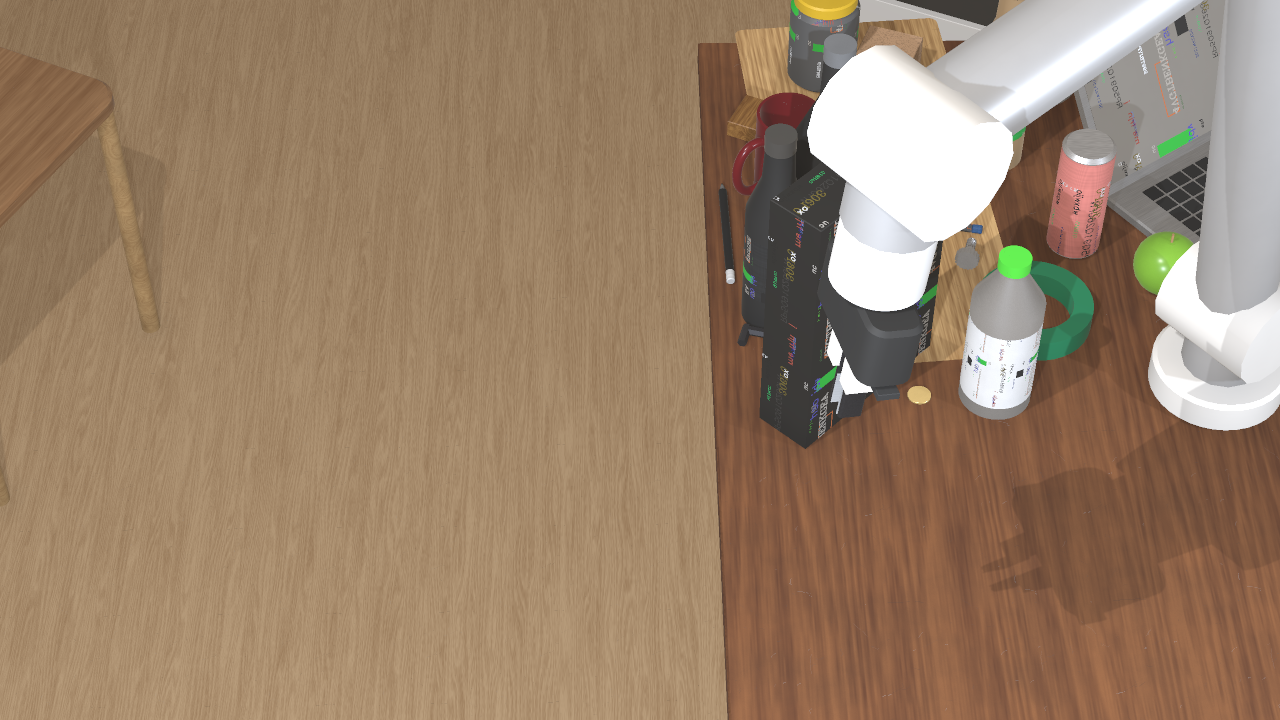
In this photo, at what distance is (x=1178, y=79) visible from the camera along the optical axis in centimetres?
243.4

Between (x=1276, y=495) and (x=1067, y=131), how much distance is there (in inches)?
20.58

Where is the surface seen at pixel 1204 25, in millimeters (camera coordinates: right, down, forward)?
(589, -349, 2442)

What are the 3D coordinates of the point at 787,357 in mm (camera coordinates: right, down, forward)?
(134, -2, 2125)

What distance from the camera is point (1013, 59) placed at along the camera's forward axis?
1.626 m

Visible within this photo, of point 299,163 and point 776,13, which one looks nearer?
point 299,163

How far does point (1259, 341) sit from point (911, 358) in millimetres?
551

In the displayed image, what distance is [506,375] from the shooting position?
11.451ft

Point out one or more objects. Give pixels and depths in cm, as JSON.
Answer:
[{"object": "pen", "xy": [726, 235], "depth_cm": 237.5}, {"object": "coin", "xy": [919, 395], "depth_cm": 223.2}]

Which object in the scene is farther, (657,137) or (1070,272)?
(657,137)

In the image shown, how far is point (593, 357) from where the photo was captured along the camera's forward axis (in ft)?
11.533

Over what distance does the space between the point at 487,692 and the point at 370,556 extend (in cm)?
28.8

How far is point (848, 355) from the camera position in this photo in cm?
172.4

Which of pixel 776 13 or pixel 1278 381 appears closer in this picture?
pixel 1278 381

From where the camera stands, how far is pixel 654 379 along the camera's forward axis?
348.4 cm

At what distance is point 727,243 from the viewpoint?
2.367 metres

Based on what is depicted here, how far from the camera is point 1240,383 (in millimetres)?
2194

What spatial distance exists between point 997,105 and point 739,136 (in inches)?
34.76
